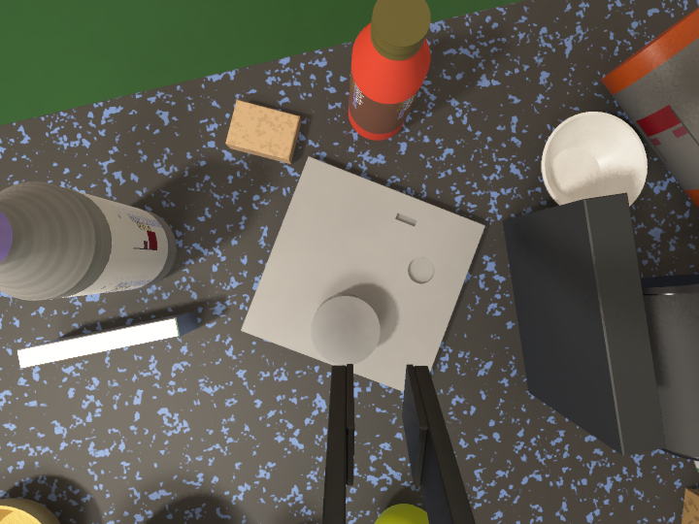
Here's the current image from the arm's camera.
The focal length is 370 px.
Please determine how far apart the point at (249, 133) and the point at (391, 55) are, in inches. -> 5.3 inches.
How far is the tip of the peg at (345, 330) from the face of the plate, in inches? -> 0.9 inches.
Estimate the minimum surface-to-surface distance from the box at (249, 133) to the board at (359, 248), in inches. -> 0.5 inches.
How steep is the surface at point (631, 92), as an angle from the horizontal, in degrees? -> 88 degrees.
